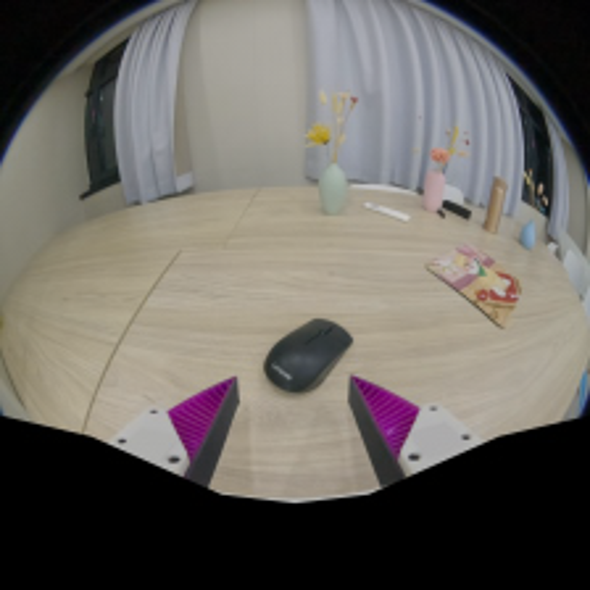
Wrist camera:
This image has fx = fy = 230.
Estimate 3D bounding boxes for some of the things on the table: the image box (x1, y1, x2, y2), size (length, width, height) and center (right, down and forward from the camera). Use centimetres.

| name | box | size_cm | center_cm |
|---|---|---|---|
| black computer mouse | [263, 319, 353, 392] | [9.4, 5.4, 3.2] | [1.5, 6.5, 23.5] |

